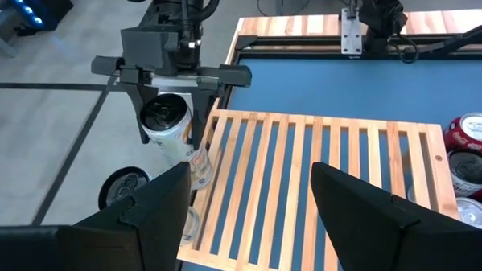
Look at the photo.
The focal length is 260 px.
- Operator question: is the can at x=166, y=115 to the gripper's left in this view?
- Yes.
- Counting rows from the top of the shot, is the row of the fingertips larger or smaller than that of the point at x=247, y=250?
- Smaller.
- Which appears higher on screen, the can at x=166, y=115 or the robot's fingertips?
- The can at x=166, y=115.
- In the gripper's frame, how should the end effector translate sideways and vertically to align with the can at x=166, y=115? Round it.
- Left 0.08 m / down 0.03 m.
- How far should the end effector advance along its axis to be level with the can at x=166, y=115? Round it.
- 0.19 m.
